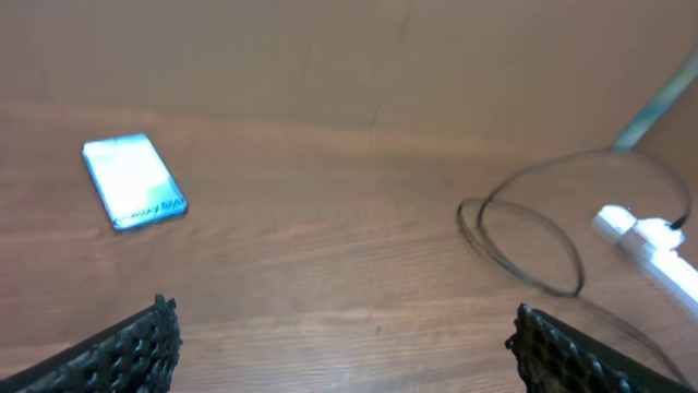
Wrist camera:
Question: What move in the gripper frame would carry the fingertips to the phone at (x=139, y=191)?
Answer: Left: 23.4cm, down: 9.5cm and forward: 28.3cm

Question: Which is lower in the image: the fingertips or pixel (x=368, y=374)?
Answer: Pixel (x=368, y=374)

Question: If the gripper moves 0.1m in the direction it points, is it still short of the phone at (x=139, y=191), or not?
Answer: Yes

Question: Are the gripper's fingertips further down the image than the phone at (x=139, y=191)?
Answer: Yes

